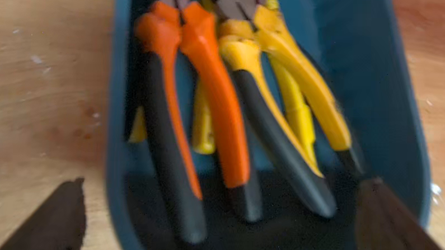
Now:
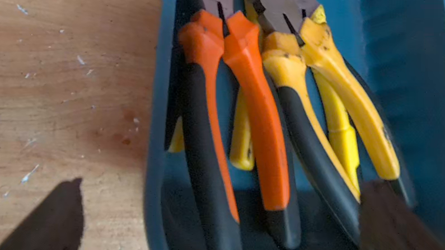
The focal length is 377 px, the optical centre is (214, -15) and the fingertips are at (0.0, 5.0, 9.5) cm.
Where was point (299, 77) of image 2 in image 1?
[254, 60]
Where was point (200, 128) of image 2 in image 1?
[159, 116]
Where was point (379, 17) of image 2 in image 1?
[328, 3]
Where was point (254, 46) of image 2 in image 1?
[210, 33]
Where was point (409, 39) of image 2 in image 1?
[354, 23]
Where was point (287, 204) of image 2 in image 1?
[248, 181]
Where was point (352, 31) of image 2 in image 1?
[304, 16]
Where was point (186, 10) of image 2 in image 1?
[142, 3]
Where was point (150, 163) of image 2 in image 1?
[111, 154]
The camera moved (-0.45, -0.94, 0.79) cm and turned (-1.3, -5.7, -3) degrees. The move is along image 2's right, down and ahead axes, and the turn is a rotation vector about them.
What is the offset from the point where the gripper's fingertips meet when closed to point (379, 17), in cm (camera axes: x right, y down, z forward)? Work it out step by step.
Match in image 1: (328, 3)
Lens distortion: small
With the camera's turn undone = (328, 3) rotated by (1.3, 5.7, 3) degrees = (369, 2)
Parallax in y = 2 − 17 = -15 px
Pixels from centre = 2 − (-15) = 17 px
Depth = (focal length × move down − pixels from centre × move ahead) / parallax = (377 × (-0.94) − 17 × 0.79) / (-15) = (-354.38 − 13.43) / (-15) = -367.81 / (-15) = 24.5 cm
Right of the camera = (x − centre x) × depth / focal length = (379 − 214) × 24.5 / 377 = 10.7 cm
Down from the camera = (y − centre y) × depth / focal length = (17 − (-15)) × 24.5 / 377 = 2.1 cm
From the fingertips = (right, down, depth) − fingertips = (10.7, 2.1, 24.5) − (0.0, 5.0, 9.5) = (10.7, -2.9, 15.0) cm
Would closing now pinch that exact spot? no
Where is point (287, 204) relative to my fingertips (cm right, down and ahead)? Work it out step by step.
Match in image 1: (248, 181)
Lens distortion: small
With the camera's turn undone = (248, 181) rotated by (1.3, 5.7, 3) degrees = (275, 175)
Parallax in y = 175 − 204 = -29 px
Pixels from centre = 175 − (-15) = 190 px
Depth = (focal length × move down − pixels from centre × move ahead) / parallax = (377 × (-0.94) − 190 × 0.79) / (-29) = (-354.38 − 150.1) / (-29) = -504.48 / (-29) = 17.4 cm
Right of the camera ≈ 3.4 cm
Down from the camera ≈ 9.5 cm
From the fingertips = (right, down, depth) − fingertips = (3.4, 9.5, 17.4) − (0.0, 5.0, 9.5) = (3.4, 4.5, 7.9) cm
Would closing now pinch that exact spot? no
